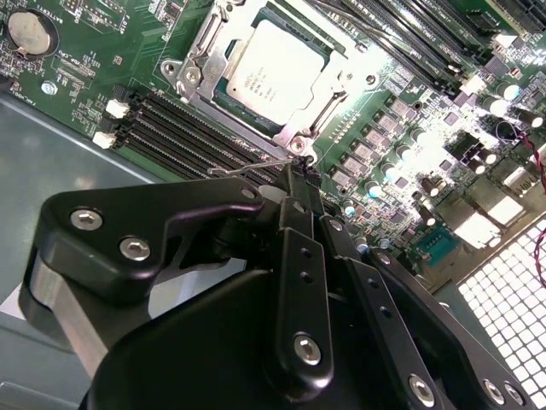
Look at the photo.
Comparing how far the surface at (385, 236) and the surface at (143, 117) are from the camera, the nearer is the surface at (143, 117).
Comparing the surface at (118, 208) with the surface at (402, 219), the nearer to the camera is the surface at (118, 208).
The surface at (339, 191) is at a depth of 8.6 in.
The scene depth at the surface at (495, 131) is 7.5 in.
